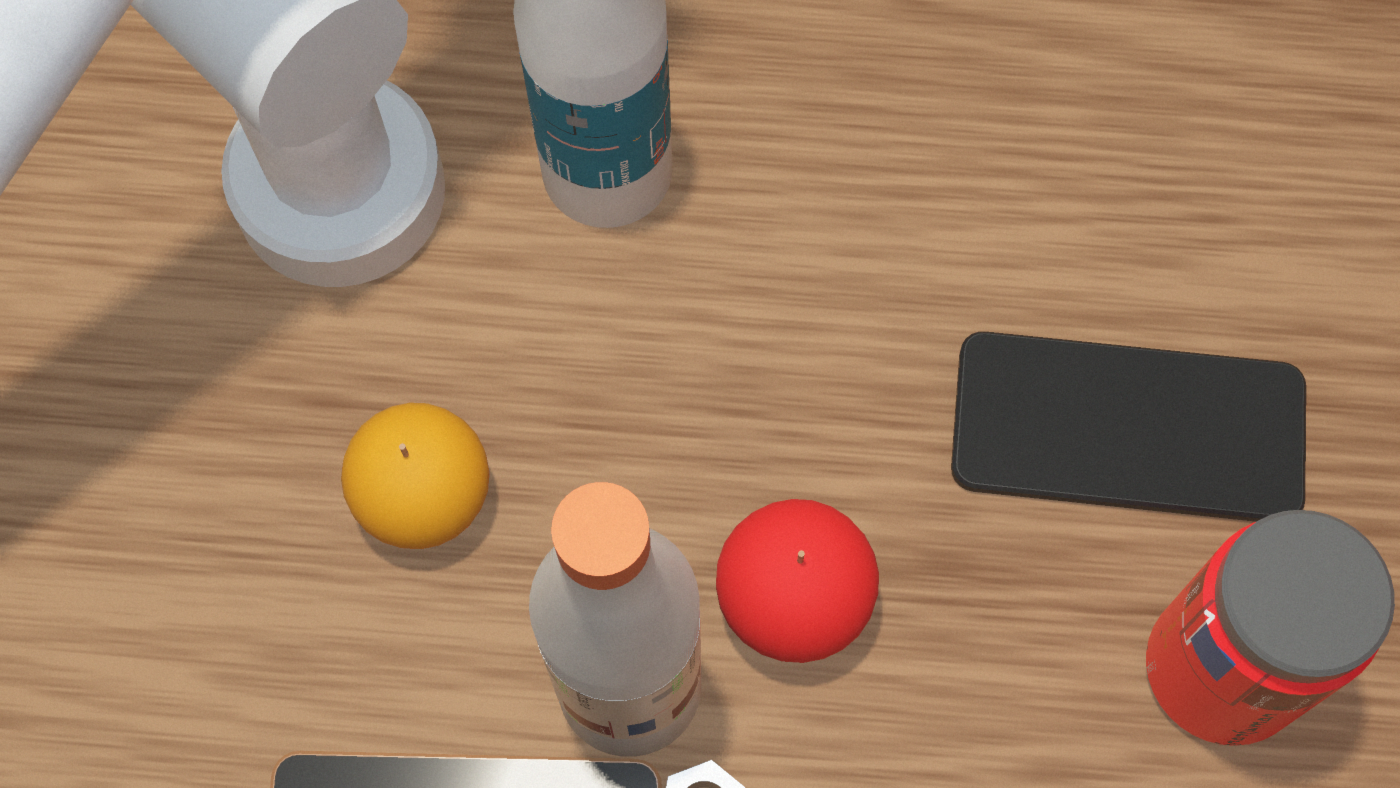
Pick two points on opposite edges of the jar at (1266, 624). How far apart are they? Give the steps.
Real size ≈ 6.5 cm
Opposite edges: (1215, 552), (1321, 701)
Apparent size = √((1321 − 1215)² + (701 − 552)²) = 183 px
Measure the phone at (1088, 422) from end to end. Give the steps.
Real size ≈ 15.0 cm
Opposite edges: (955, 409), (1305, 445)
Apparent size = √((1305 − 955)² + (445 − 409)²) = 352 px
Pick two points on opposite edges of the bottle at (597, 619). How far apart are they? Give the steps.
Real size ≈ 5.9 cm
Opposite edges: (530, 619), (699, 619)
Apparent size = 699 − 530 = 169 px
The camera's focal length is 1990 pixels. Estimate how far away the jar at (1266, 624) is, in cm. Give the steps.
Depth = focal length × real size ÷ apparent size = 1990 × 6.5 ÷ 183 = 70.7 cm
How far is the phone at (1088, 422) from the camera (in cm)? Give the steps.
Depth = focal length × real size ÷ apparent size = 1990 × 15.0 ÷ 352 = 84.8 cm
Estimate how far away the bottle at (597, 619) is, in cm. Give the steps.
Depth = focal length × real size ÷ apparent size = 1990 × 5.9 ÷ 169 = 69.5 cm
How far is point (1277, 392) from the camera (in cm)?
86.4
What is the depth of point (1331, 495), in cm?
85.6
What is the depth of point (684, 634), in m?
0.69
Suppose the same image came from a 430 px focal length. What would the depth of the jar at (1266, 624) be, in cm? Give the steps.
Depth = focal length × real size ÷ apparent size = 430 × 6.5 ÷ 183 = 15.3 cm
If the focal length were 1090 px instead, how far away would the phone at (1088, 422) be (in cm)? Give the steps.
Depth = focal length × real size ÷ apparent size = 1090 × 15.0 ÷ 352 = 46.4 cm
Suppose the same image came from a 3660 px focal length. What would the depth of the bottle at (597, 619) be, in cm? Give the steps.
Depth = focal length × real size ÷ apparent size = 3660 × 5.9 ÷ 169 = 127.8 cm
